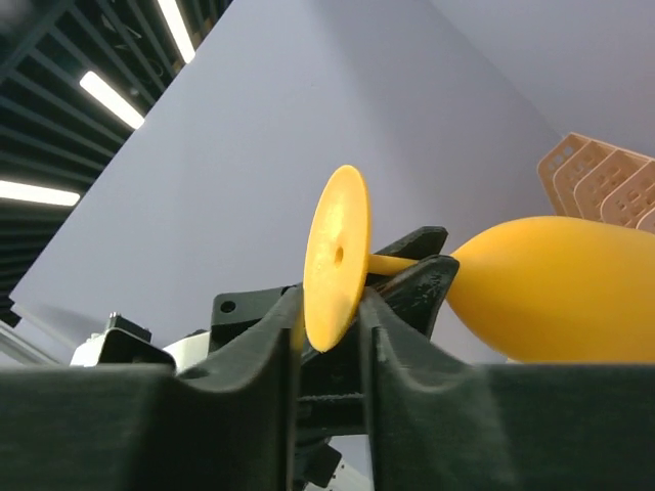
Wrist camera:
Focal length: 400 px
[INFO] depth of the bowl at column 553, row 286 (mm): 171
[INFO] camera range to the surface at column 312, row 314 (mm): 171
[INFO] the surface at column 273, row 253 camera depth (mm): 857
